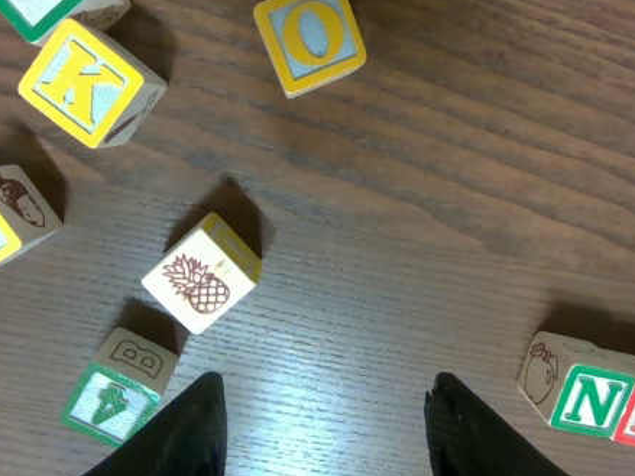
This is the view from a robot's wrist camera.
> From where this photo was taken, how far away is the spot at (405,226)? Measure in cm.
19.8 centimeters
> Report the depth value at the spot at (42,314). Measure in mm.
199 millimeters
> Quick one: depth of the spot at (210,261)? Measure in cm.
16.6 centimeters
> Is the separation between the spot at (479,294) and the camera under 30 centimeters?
yes
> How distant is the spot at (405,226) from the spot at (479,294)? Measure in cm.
4.7 centimeters
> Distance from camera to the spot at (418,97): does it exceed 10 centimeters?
yes
